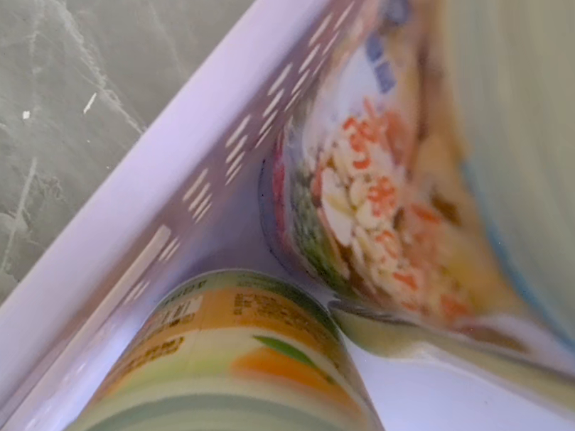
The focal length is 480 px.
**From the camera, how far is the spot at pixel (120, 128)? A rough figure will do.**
Estimated at 17 centimeters.

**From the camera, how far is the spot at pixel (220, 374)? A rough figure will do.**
Estimated at 8 centimeters.

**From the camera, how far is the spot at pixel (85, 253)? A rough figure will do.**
Estimated at 9 centimeters.

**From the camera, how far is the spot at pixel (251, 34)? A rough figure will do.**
Estimated at 10 centimeters.

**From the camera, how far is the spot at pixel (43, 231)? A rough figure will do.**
Estimated at 16 centimeters.

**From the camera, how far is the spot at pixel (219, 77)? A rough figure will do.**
Estimated at 9 centimeters.

